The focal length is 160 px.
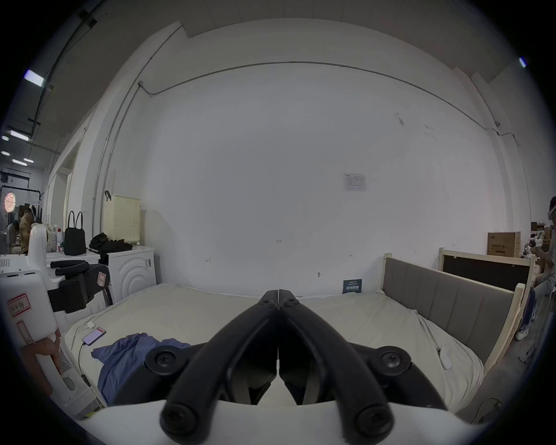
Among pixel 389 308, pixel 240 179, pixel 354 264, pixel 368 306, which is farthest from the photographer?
pixel 240 179

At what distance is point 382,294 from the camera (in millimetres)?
1099

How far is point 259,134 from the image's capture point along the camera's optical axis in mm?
1423

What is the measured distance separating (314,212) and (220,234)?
0.844m

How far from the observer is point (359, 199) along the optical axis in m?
1.324

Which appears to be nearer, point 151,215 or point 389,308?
point 389,308

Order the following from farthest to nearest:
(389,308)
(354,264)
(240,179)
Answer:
(240,179) → (354,264) → (389,308)

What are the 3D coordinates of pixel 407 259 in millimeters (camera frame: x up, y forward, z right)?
(-351, 1245, 1249)

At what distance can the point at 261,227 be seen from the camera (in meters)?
1.377

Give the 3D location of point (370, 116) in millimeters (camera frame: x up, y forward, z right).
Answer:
(1144, 1342, 997)

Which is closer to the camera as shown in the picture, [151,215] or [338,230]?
[338,230]

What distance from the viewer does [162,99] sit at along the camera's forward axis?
5.247 feet

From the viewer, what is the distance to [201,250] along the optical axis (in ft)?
4.635

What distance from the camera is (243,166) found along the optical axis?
1418 millimetres

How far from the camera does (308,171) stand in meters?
1.371

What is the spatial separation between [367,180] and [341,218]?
44.2cm

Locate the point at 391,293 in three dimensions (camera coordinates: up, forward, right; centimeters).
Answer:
(-55.2, 100.1, 88.2)

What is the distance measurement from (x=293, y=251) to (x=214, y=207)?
804 millimetres

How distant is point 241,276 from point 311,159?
1198 millimetres

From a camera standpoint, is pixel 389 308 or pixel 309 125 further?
pixel 309 125

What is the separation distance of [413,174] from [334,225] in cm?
107.0

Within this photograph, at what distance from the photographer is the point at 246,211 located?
4.574 feet

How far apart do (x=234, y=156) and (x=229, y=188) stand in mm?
317
